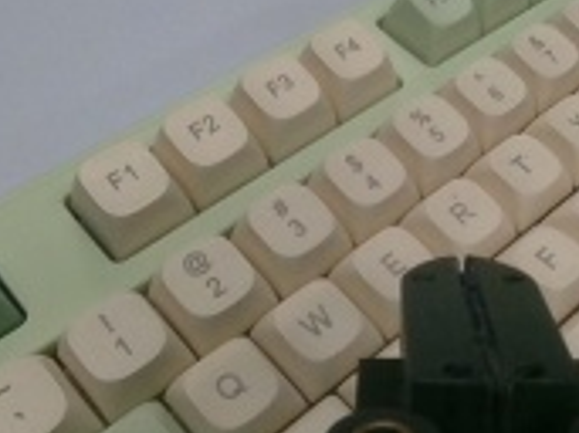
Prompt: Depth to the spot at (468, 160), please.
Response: 156 mm

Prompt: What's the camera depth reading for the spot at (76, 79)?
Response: 223 mm

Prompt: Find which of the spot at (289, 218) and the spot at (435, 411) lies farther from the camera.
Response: the spot at (289, 218)

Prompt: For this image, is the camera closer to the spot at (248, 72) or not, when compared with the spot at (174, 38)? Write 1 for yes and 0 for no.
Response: 1

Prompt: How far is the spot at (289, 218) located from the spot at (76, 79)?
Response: 108 mm

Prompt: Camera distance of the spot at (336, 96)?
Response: 164 mm

